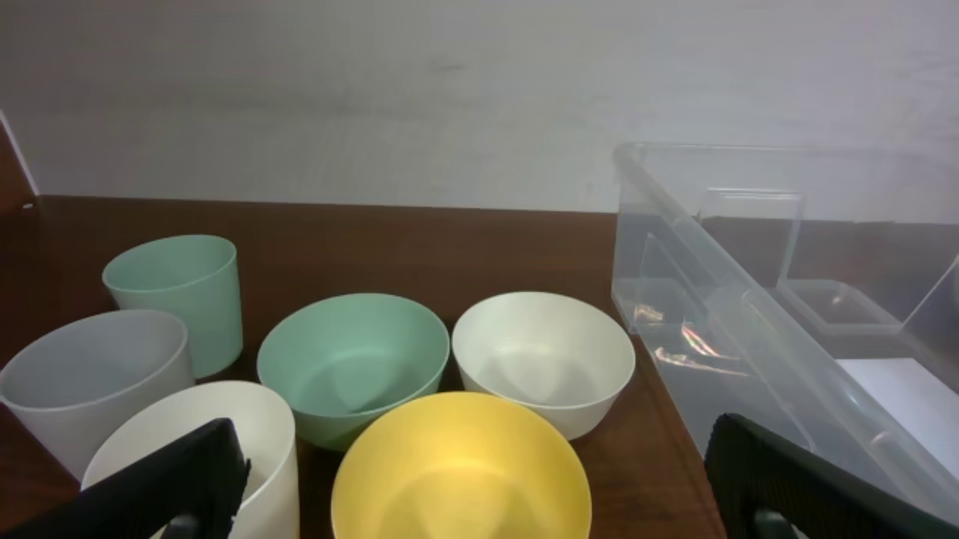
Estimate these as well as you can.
[request] Which object has the smaller distance to the gripper's fingertips, the yellow bowl at pixel (460, 470) or the white bowl at pixel (544, 354)?
Options: the yellow bowl | the white bowl
[reply] the yellow bowl
[request] The location of the yellow bowl at pixel (460, 470): how do I move the white cup at pixel (101, 367) there, using the camera's left/right, up/down and forward/back?
Options: left 20.3 centimetres, down 6.2 centimetres, forward 1.1 centimetres | right 20.3 centimetres, up 6.2 centimetres, forward 1.1 centimetres | right 20.3 centimetres, down 6.2 centimetres, forward 1.1 centimetres | left 20.3 centimetres, up 6.2 centimetres, forward 1.1 centimetres
[reply] right 20.3 centimetres, down 6.2 centimetres, forward 1.1 centimetres
